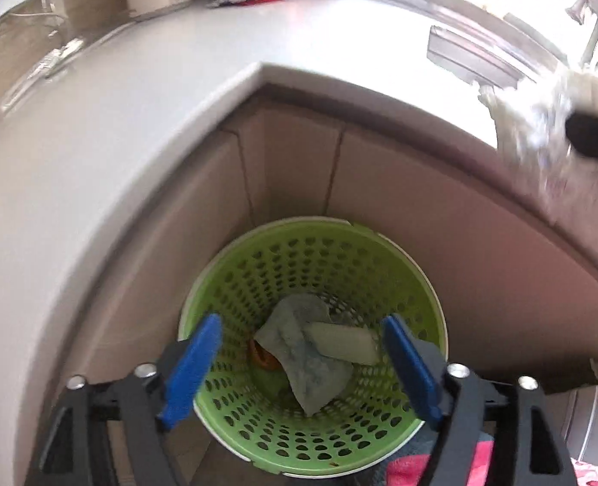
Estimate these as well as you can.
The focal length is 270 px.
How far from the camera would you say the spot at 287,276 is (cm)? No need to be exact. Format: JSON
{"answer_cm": 38}
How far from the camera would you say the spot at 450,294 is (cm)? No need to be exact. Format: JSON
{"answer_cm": 32}
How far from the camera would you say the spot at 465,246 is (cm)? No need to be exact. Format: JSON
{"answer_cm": 24}
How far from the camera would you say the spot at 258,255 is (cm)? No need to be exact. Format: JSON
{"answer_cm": 31}
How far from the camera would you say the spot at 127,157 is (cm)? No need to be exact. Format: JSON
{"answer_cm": 12}
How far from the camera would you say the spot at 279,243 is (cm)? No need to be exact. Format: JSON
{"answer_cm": 31}
